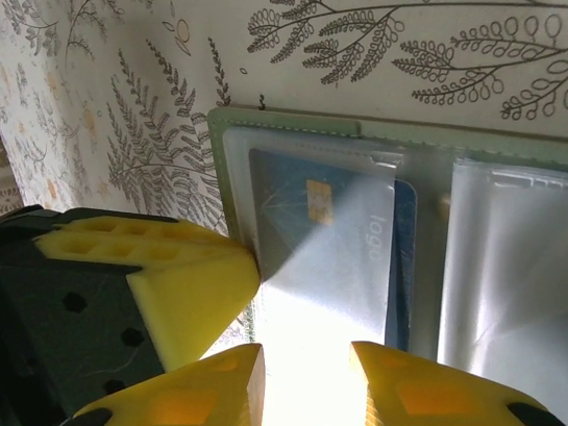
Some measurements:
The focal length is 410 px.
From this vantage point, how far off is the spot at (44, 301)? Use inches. 4.3 in
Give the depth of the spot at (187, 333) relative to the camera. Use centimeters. 11.6 cm
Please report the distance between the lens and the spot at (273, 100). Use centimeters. 11.5 cm
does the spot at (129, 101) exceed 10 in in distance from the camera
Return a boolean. false
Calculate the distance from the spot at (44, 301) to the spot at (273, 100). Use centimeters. 8.2 cm
